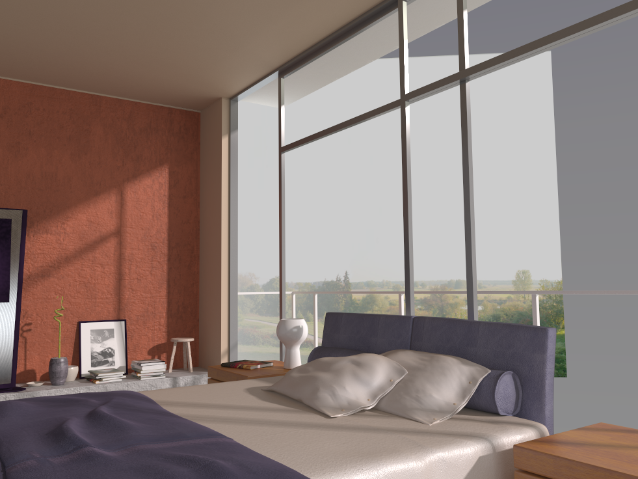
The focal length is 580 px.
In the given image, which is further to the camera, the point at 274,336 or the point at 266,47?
the point at 274,336

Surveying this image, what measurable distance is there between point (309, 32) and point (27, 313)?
12.0 feet

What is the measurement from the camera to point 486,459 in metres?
2.08

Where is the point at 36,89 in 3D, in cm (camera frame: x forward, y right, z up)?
(565, -277, 147)

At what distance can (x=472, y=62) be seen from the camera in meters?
23.0

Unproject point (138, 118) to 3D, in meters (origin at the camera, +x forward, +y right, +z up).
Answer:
(6.21, -1.95, 1.31)

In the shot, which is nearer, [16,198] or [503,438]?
[503,438]

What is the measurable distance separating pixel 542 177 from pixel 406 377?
852 inches

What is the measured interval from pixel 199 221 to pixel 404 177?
326cm

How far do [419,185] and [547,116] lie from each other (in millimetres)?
5704

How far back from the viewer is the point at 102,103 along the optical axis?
6001 mm

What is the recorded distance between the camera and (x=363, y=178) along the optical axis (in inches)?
906

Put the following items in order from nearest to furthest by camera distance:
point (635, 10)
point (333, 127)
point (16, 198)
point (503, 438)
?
1. point (503, 438)
2. point (635, 10)
3. point (333, 127)
4. point (16, 198)

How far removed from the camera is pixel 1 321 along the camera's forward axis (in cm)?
494

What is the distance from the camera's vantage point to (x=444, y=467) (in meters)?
1.96

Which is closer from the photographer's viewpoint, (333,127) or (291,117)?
(333,127)

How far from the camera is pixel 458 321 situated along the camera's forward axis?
291 cm

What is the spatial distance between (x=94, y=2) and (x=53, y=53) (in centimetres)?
112

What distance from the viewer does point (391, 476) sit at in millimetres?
1823

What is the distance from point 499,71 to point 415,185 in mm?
5642

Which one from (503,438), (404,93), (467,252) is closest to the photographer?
(503,438)

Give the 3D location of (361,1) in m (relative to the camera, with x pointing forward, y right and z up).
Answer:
(4.12, 0.31, 1.70)

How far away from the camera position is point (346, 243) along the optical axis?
2288cm
